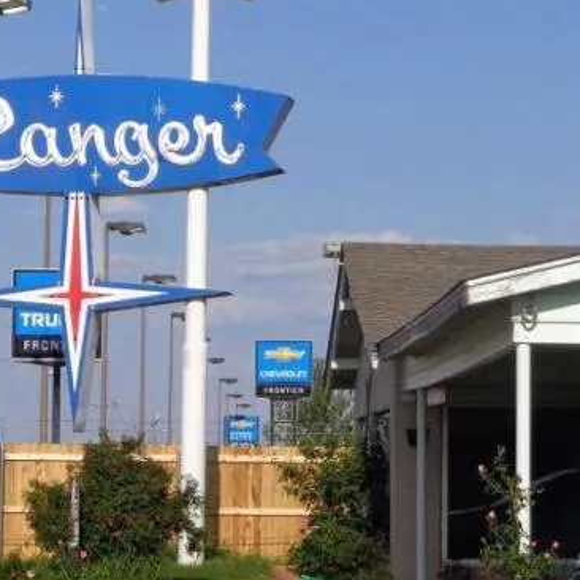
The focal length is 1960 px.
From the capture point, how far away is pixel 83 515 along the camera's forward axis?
23097mm

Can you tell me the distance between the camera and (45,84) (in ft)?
85.4

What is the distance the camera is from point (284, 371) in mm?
69696

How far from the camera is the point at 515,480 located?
14659mm

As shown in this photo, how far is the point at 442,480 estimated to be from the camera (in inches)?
901

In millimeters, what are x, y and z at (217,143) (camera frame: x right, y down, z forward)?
(-951, -1931, 25824)

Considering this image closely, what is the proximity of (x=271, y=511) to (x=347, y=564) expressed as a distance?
9.68m

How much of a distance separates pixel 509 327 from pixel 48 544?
915 centimetres

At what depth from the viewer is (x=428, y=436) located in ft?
74.7

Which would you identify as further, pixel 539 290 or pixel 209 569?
pixel 209 569

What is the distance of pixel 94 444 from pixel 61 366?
55.0 feet

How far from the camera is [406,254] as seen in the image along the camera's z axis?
2591 cm

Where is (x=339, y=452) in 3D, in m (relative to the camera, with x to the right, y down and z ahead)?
(0.61, 1.99, 24.06)

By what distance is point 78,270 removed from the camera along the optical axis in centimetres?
2574

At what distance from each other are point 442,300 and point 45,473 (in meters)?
16.4

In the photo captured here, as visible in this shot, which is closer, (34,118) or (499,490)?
(499,490)

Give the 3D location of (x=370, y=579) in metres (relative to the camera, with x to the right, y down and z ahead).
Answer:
(0.93, 3.34, 22.77)

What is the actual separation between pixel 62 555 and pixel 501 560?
9.46m

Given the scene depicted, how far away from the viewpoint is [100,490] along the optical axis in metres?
23.1

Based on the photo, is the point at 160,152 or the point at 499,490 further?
the point at 160,152

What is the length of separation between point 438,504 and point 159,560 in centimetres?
336
